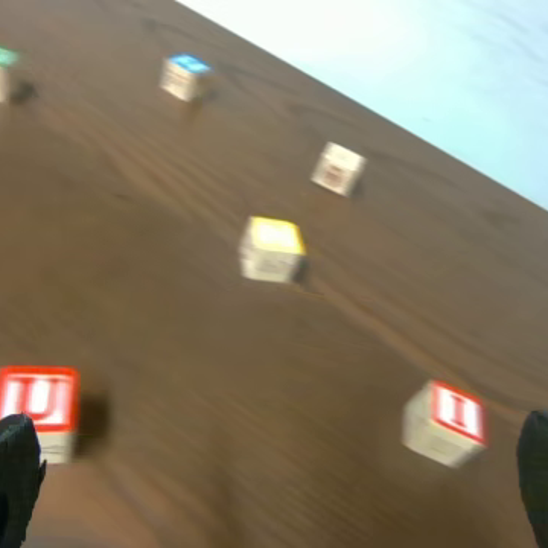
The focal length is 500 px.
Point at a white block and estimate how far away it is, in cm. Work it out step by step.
Position in the image: (273, 251)
Edges: (267, 280), (276, 221)
Size in pixels = √((276 − 267)² + (280 − 221)²) = 60 px
Real size ≈ 4.0 cm
Distance = focal length × real size ÷ size in pixels = 500 × 4.0 ÷ 60 = 33.3 cm
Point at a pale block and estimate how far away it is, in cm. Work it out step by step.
Position in the image: (186, 75)
Edges: (175, 96), (194, 58)
Size in pixels = √((194 − 175)² + (96 − 58)²) = 42 px
Real size ≈ 3.9 cm
Distance = focal length × real size ÷ size in pixels = 500 × 3.9 ÷ 42 = 46.4 cm
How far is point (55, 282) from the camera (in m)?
0.281
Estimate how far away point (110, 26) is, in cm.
53.3
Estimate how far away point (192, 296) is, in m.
0.306
